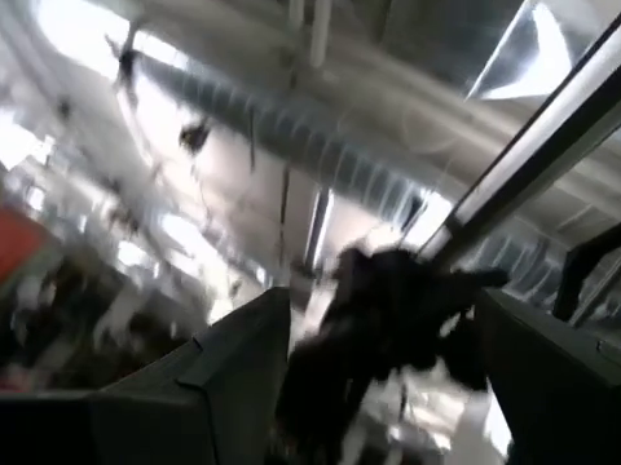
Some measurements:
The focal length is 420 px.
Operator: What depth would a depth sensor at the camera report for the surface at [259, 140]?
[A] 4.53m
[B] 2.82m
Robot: [B]
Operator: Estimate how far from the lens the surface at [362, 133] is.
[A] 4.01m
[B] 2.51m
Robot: [B]
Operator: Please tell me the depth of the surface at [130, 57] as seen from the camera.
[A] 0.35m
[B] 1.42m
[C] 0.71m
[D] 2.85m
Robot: [D]
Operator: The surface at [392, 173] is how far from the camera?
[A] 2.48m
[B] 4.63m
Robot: [A]
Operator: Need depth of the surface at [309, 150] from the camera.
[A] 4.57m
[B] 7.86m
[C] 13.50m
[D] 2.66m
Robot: [D]
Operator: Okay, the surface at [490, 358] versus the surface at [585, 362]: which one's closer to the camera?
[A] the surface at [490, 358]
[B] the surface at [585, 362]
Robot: [B]
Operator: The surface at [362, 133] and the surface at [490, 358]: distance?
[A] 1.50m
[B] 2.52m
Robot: [B]
